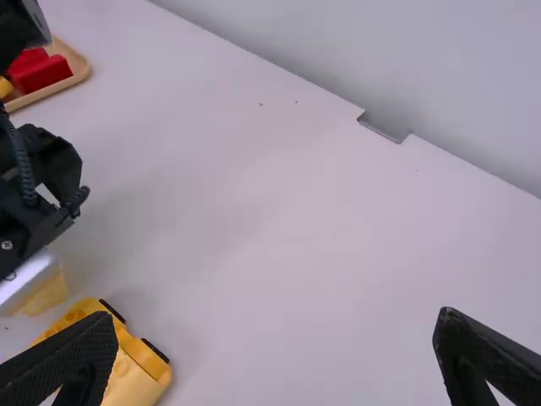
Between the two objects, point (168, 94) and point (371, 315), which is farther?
point (168, 94)

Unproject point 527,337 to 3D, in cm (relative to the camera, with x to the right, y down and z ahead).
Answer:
(21.1, 10.8, 27.2)

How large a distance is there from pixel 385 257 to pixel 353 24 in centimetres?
29.2

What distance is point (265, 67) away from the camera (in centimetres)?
49.4

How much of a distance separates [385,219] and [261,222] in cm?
12.7

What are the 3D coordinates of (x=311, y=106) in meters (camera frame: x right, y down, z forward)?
(0.053, -0.134, 0.442)

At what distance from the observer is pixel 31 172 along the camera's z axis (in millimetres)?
187

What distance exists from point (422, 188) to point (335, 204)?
10.5 centimetres

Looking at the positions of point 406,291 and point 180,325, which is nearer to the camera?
point 180,325

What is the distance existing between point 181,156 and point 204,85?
137 millimetres

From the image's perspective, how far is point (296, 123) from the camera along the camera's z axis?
0.419 metres

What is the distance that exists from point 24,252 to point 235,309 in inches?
6.09

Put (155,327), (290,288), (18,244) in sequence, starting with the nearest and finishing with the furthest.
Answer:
1. (18,244)
2. (155,327)
3. (290,288)

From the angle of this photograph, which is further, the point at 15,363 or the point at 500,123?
the point at 500,123

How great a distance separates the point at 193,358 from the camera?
0.250 meters

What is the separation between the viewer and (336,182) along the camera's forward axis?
0.364m

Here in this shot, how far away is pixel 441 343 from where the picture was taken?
91mm

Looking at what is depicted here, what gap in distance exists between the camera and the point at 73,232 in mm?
309

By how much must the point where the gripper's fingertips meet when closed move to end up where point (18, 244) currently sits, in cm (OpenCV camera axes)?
(-13.3, -1.5, 7.7)

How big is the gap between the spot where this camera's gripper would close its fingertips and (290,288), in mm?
196

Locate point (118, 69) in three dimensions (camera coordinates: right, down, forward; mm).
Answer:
(-218, -196, 470)

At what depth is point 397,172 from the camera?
378 millimetres

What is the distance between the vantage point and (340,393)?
0.240 m

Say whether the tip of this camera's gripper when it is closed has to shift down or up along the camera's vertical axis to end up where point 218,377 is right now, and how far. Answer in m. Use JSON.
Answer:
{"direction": "down", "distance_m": 0.091}

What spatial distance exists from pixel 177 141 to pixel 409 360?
322 millimetres

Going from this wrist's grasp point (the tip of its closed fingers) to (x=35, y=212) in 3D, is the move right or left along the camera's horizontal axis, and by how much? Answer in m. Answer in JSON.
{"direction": "left", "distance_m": 0.129}

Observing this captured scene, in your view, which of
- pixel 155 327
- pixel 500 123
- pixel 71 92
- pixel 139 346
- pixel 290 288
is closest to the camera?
pixel 139 346
